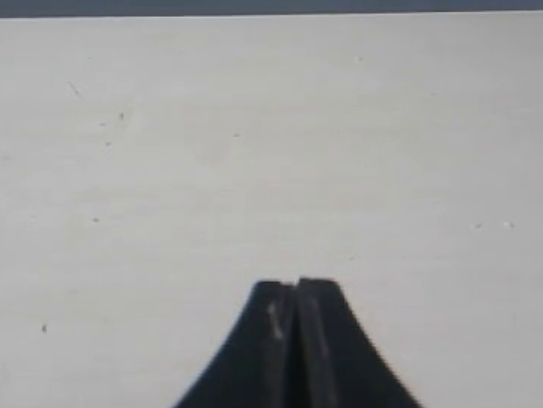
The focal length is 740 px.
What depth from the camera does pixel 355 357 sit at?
92 mm

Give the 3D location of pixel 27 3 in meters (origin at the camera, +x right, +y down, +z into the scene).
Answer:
(-0.291, -0.239, 0.885)

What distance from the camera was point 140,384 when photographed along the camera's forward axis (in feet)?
1.122

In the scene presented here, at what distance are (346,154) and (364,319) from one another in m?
0.147

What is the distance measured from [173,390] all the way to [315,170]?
183 millimetres

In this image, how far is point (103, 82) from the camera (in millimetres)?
566

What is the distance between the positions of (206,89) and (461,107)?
0.190 meters

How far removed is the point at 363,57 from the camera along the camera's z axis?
60.4 cm

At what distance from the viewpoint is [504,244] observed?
0.416 metres

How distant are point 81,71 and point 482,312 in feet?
1.185

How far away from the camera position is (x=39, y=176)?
18.42 inches

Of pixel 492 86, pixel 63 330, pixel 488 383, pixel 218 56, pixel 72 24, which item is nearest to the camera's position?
pixel 488 383

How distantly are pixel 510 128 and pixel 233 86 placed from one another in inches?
8.13

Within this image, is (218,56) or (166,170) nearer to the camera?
(166,170)

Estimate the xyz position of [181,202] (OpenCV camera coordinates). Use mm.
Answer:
(-54, -1, 447)

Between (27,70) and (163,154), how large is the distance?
6.60 inches

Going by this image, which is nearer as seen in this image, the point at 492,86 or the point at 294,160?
the point at 294,160

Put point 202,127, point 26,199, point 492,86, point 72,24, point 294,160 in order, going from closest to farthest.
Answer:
point 26,199 < point 294,160 < point 202,127 < point 492,86 < point 72,24

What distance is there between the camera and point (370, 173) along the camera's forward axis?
0.471 metres

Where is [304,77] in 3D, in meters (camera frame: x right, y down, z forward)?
(0.026, -0.099, 0.574)

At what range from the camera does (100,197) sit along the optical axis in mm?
451

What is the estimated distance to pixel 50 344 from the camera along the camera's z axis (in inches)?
14.22
